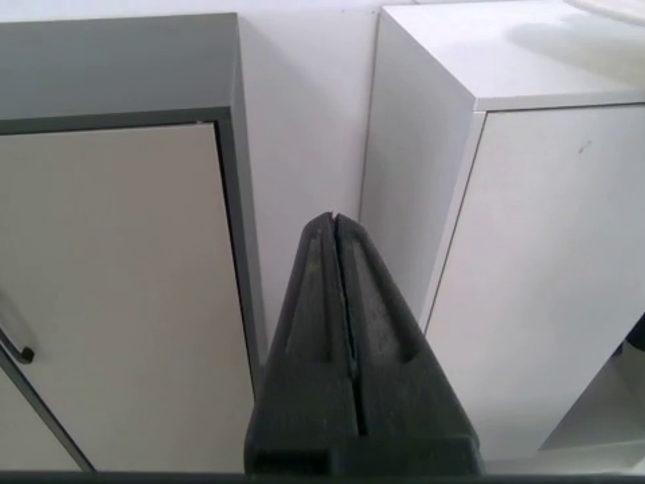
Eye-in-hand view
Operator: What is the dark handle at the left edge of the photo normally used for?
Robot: It is used for pulling the cabinet door open and closed.
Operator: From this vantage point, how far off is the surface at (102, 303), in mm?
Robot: 267
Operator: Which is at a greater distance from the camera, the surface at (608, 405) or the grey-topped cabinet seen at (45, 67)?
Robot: surface at (608, 405)
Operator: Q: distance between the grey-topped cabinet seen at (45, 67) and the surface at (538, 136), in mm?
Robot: 272
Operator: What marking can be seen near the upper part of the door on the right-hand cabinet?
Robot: There is a small, faint dark scuff on its otherwise plain white surface.
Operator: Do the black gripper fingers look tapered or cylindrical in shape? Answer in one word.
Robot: Tapered
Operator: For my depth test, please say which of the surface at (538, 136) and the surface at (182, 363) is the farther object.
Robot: surface at (182, 363)
